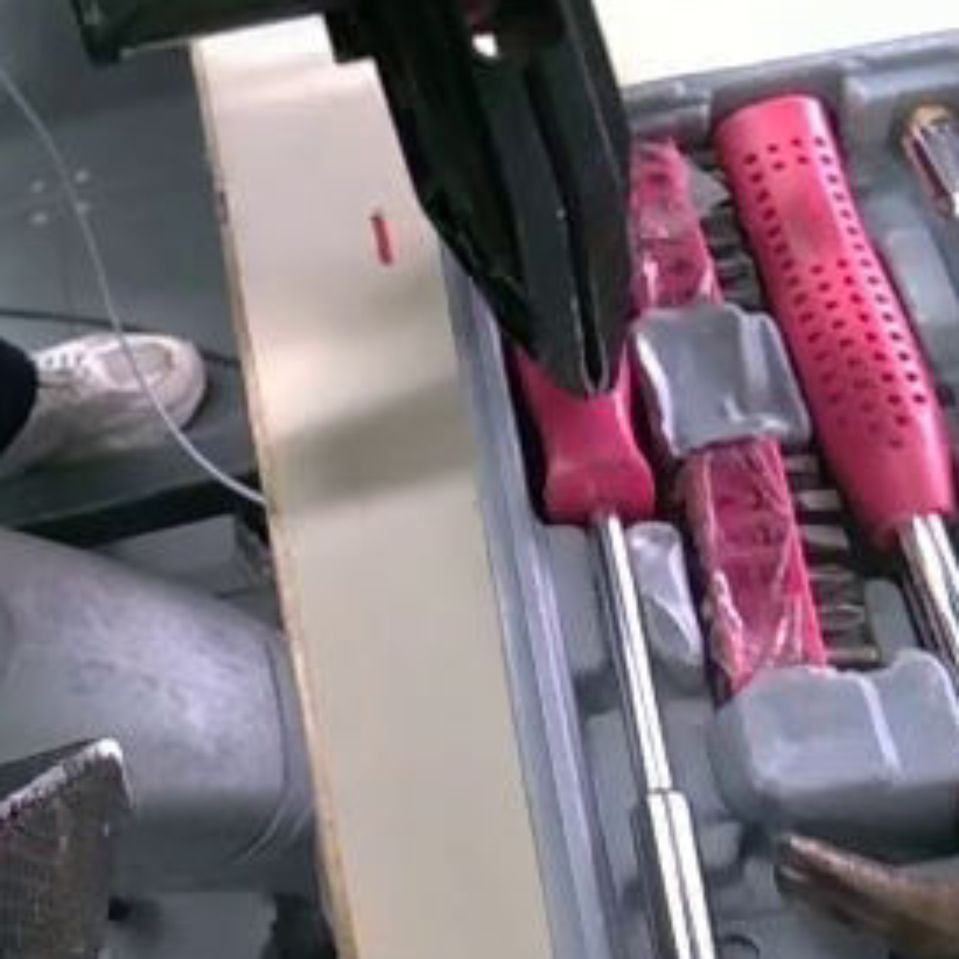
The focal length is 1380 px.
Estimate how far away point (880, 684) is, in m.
0.217
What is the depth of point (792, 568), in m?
0.225
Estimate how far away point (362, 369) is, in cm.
28.3
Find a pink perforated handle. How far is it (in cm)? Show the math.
Location: (866, 379)
Edges: (785, 338), (898, 300)
Span in the image = √((898 - 785)² + (338 - 300)²) = 119 px
Actual span ≈ 2.1 cm
Depth = focal length · actual span / span in the image = 1380 · 2.1 / 119 = 24.4 cm
